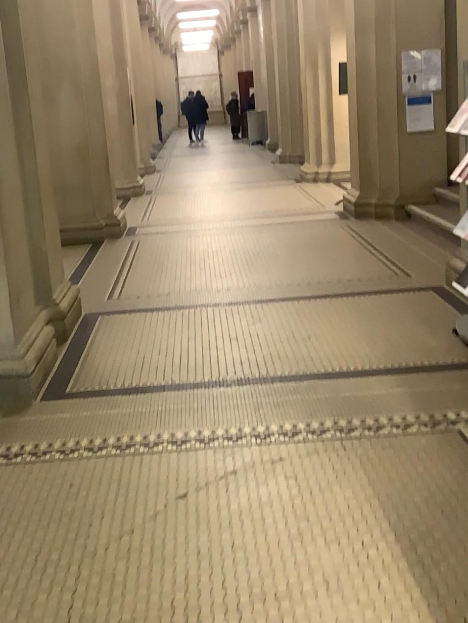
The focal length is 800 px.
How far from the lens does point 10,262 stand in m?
4.32

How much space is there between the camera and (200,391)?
4324 mm

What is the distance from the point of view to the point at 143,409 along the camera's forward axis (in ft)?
13.4

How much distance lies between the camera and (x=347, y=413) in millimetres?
3878

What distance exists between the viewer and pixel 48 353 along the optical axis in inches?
182

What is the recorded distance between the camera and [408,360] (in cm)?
449

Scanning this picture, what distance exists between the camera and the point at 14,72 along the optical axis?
4.20m

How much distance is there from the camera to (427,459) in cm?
336

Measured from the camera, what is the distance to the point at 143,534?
9.61 ft

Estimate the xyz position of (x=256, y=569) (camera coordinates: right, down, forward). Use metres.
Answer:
(0.07, 0.83, 2.68)

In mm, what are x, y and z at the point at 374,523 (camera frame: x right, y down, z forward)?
(487, 734, 2904)

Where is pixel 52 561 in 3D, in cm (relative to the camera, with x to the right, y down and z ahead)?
(-62, 84, 279)
